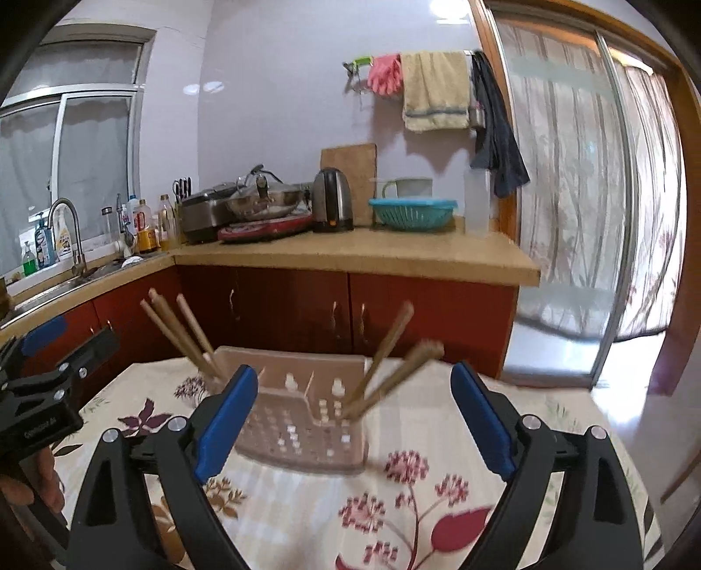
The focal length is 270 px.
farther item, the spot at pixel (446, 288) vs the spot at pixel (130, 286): spot at pixel (130, 286)
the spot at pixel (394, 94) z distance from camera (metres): 0.814
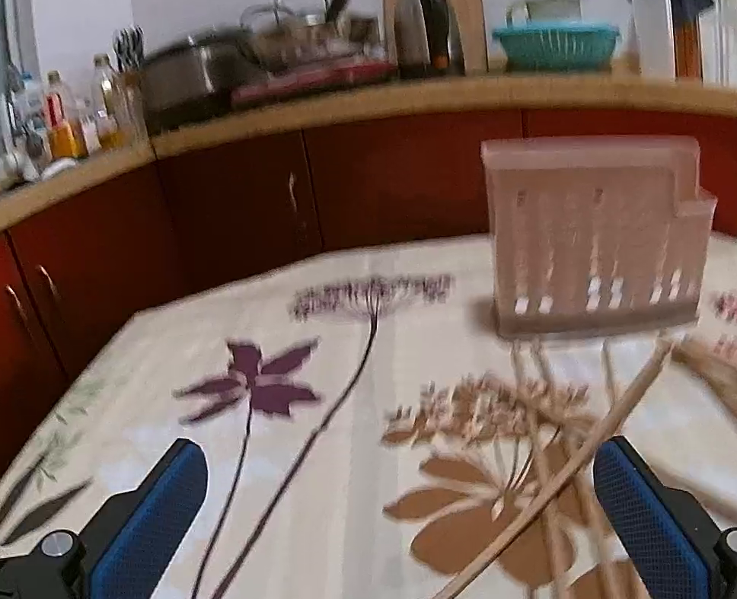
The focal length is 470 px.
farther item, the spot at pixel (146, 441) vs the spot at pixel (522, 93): spot at pixel (522, 93)
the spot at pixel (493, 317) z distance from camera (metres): 0.398
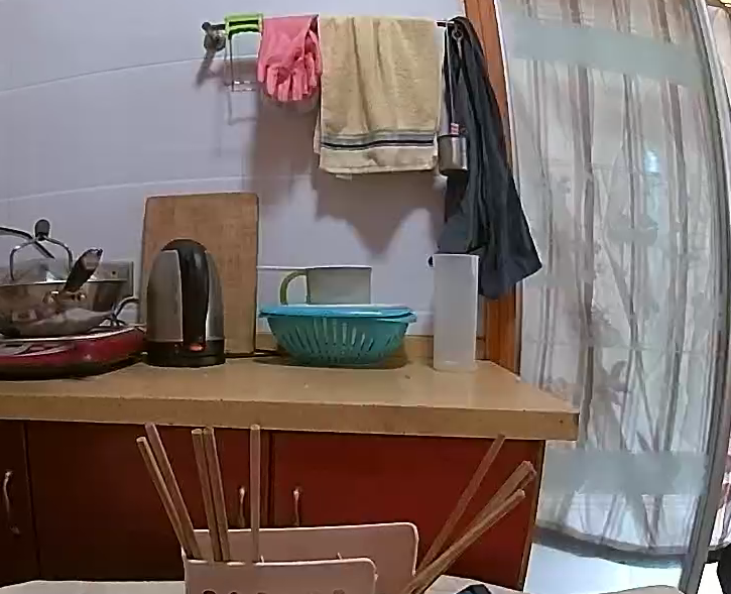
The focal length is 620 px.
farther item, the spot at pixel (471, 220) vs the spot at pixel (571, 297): spot at pixel (571, 297)
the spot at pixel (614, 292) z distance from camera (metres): 1.592
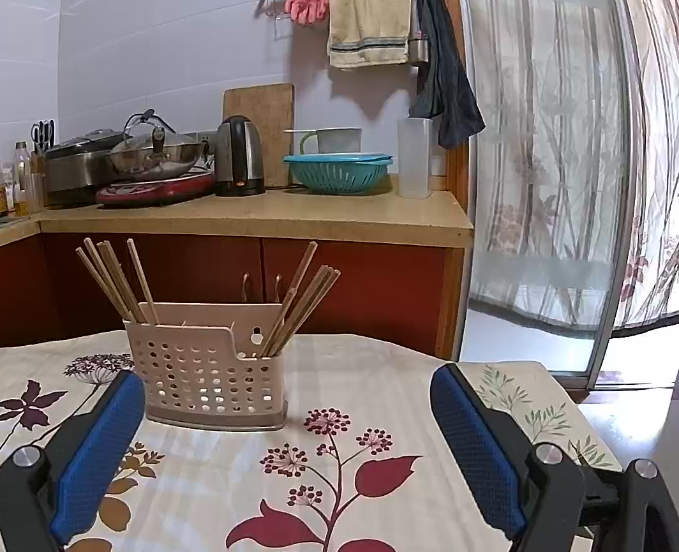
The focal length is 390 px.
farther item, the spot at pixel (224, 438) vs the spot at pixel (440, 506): spot at pixel (224, 438)
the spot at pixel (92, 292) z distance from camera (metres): 0.919
